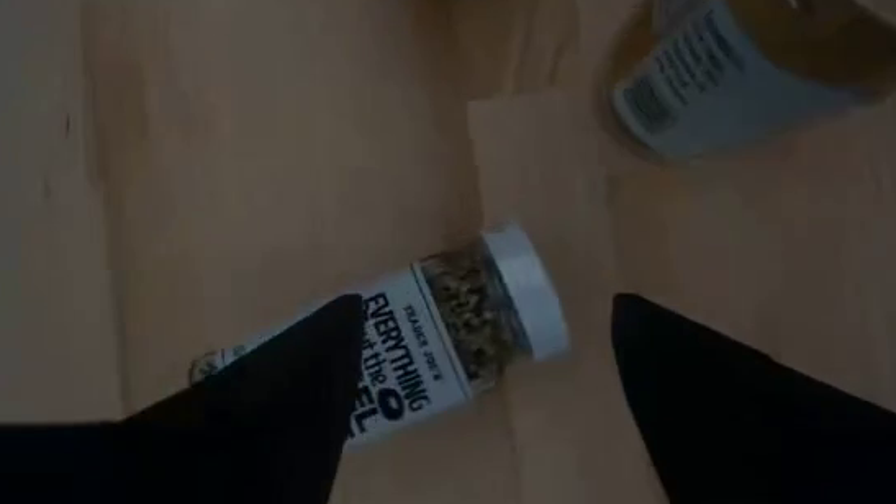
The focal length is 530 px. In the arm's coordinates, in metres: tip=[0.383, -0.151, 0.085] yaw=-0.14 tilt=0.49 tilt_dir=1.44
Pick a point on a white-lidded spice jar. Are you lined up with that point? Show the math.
White-lidded spice jar: pixel (407, 346)
Spot straight below the gripper: (480, 316)
Offset right in the image ≈ -0.021 m
Offset up in the image ≈ -0.008 m
Image right, in the arm's axes = (cos(yaw), sin(yaw)) = (cos(-0.14), sin(-0.14)) = (0.990, -0.140)
Image up, in the arm's axes = (-sin(yaw), cos(yaw)) = (0.140, 0.990)
Move = offset right × image right + offset up × image up = -0.021 × (0.990, -0.140) + (-0.008) × (0.140, 0.990) = (-0.022, -0.005) m
Target = tip + move = (0.383, -0.151) + (-0.022, -0.005) = (0.361, -0.156) m
Distance to move = √((-0.022)² + (-0.005)²) = 0.023 m
Lined up (within 0.02 m)? 0.023 ≥ 0.02, so no
